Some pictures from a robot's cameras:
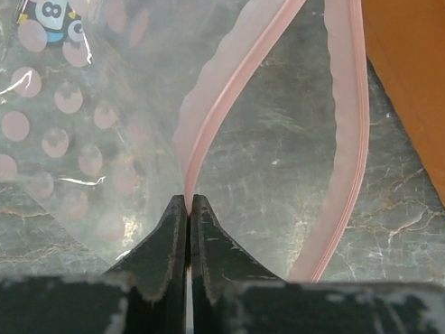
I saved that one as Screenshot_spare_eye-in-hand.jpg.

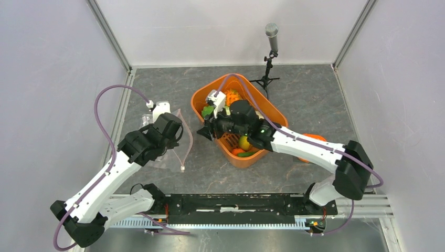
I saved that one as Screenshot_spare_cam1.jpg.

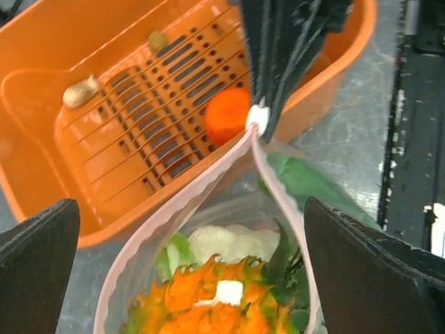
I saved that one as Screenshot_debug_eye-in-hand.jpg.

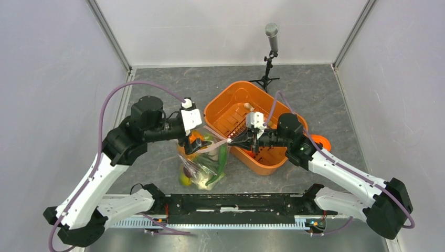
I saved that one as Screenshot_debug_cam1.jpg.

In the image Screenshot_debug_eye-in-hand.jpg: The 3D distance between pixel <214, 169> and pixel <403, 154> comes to 0.33 metres.
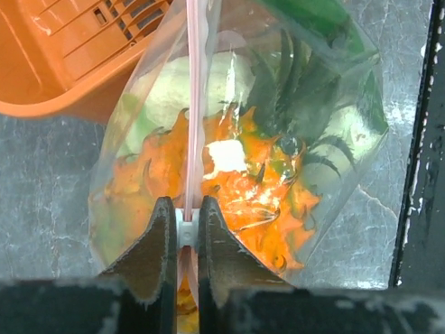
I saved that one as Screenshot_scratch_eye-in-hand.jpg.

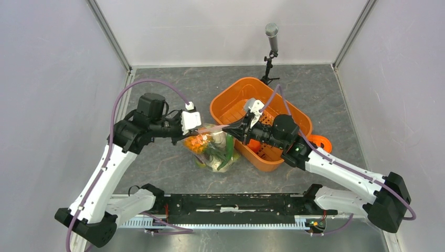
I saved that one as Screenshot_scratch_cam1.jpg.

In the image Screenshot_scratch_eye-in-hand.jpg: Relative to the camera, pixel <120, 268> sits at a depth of 0.08 metres.
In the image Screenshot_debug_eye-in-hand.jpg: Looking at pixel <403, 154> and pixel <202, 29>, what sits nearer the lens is pixel <403, 154>.
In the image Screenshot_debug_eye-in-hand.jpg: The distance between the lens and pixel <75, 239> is 0.14 metres.
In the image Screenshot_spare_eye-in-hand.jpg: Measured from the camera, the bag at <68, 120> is 0.33 metres away.
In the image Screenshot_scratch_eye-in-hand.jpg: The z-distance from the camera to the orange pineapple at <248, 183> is 0.17 metres.
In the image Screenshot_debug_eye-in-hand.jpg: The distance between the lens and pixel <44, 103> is 0.50 metres.
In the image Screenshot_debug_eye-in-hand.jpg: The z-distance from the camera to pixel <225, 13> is 0.54 metres.
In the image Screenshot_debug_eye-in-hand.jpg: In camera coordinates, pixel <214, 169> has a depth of 0.22 metres.
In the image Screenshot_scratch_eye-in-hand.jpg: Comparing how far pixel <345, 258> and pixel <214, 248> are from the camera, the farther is pixel <345, 258>.
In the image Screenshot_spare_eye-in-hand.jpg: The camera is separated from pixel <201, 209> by 0.13 metres.
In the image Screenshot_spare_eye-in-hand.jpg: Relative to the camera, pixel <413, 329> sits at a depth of 0.03 metres.
